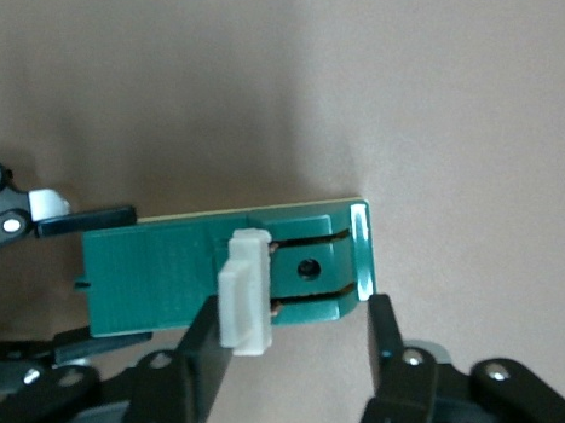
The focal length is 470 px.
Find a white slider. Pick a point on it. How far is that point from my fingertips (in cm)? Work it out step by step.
Where the fingertips would meet: at (297, 328), depth ≈ 16.4 cm
White slider: at (244, 288), depth ≈ 15.0 cm
Forward = object depth - fingertip depth = 15.0 - 16.4 = -1.4 cm
Right of the fingertips ≈ -1.6 cm
Down from the fingertips ≈ -1.8 cm
Total distance = √(forward² + right² + down²) = √((-1.4)² + (-1.6)² + (-1.8)²) = 2.8 cm
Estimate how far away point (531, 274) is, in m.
0.233
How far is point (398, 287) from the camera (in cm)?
22.8
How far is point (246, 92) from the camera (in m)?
0.223
